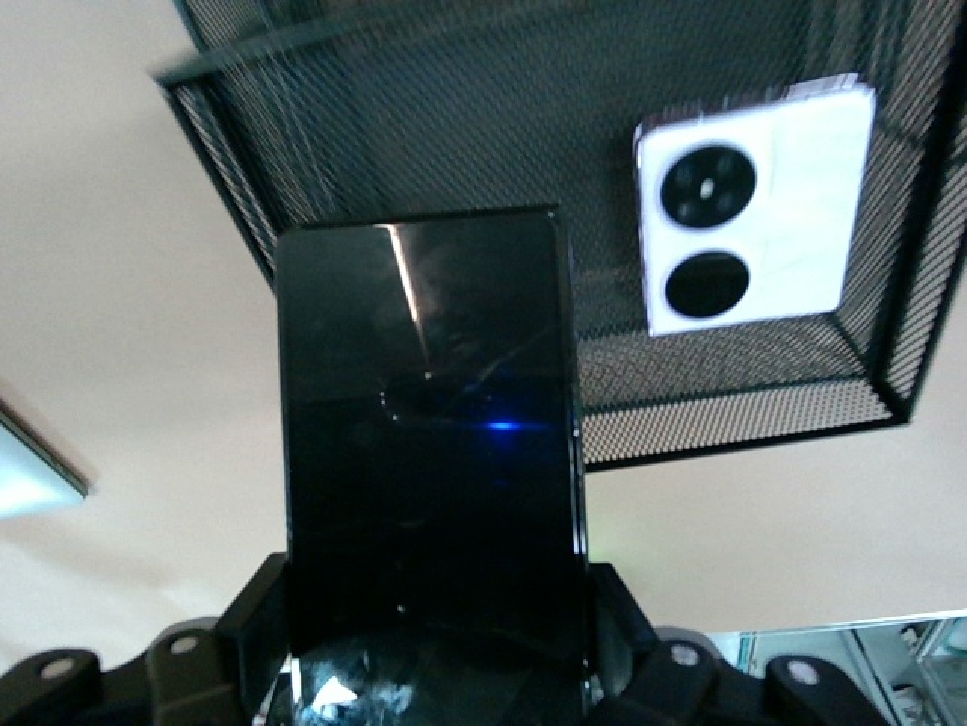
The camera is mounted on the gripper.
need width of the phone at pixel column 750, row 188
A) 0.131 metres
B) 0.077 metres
B) 0.077 metres
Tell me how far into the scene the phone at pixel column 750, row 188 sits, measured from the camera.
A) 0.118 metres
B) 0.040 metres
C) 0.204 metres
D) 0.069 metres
C) 0.204 metres
